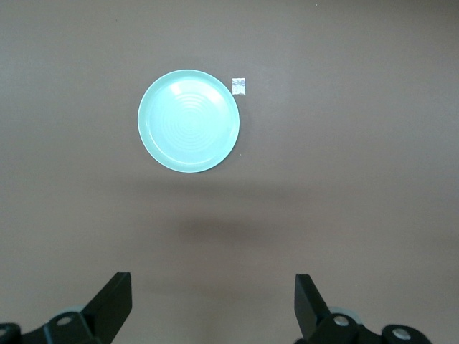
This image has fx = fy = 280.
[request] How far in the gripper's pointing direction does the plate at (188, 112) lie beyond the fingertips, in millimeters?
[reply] About 362 mm
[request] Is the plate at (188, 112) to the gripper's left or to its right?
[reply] Left
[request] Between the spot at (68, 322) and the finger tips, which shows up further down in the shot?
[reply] The spot at (68, 322)
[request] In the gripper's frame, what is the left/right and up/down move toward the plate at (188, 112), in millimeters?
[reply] 69 mm to the left / 146 mm up
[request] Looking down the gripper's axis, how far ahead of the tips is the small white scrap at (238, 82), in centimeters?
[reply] About 36 cm
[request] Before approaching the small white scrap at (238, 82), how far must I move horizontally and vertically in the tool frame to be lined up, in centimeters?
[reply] 2 cm to the right / 20 cm up
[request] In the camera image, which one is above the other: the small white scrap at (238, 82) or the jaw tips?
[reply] The small white scrap at (238, 82)
